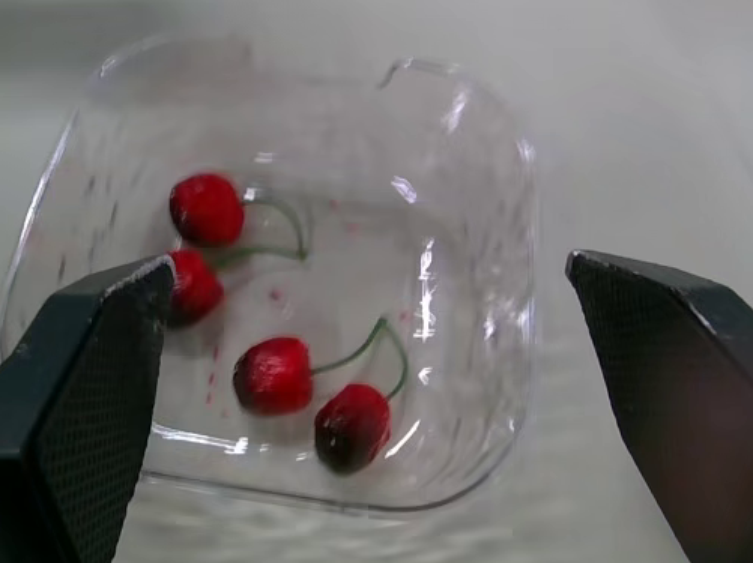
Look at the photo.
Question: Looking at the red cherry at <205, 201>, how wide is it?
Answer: Probably around 0.029 m.

